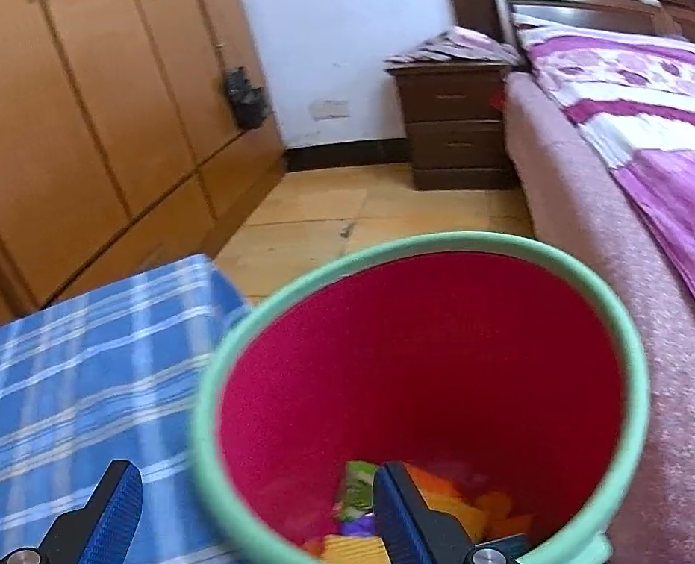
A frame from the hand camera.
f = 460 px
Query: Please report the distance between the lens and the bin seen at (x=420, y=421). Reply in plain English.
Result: 0.400 m, roughly.
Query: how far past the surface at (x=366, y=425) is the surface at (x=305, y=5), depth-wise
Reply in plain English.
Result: About 1.419 m.
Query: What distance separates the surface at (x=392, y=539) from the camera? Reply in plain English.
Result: Somewhere near 0.091 m.
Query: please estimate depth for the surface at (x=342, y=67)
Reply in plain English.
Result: I'd say 1.961 m.
